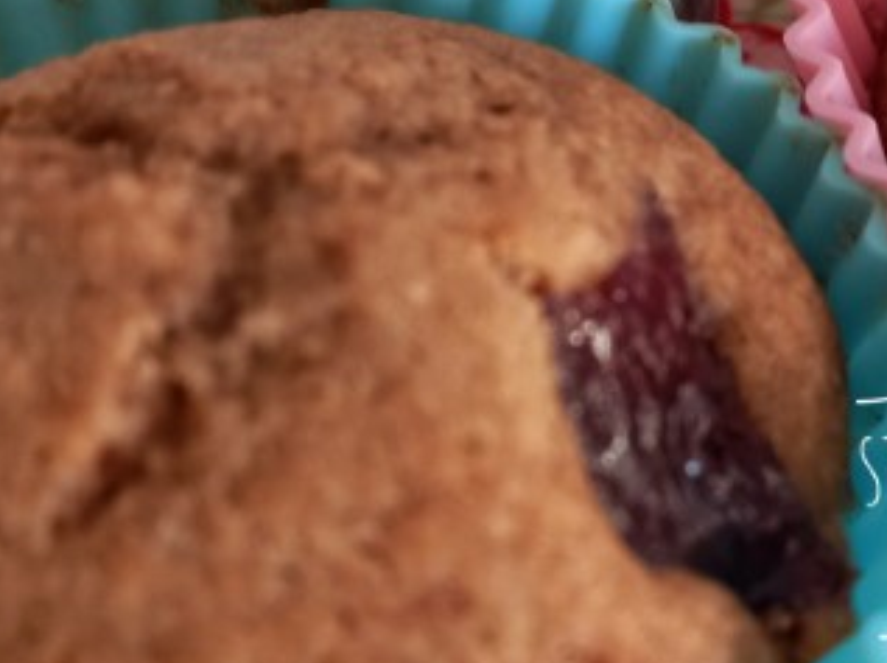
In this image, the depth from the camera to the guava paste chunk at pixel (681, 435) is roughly 17.8 cm.
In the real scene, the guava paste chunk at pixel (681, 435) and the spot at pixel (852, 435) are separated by 1.9 cm, point to point.
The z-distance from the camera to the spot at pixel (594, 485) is 17.2 cm.
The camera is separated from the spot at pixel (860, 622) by 18.3 cm.
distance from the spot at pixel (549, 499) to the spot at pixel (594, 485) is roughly 0.4 cm
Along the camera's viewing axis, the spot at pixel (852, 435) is 19.3 cm out.
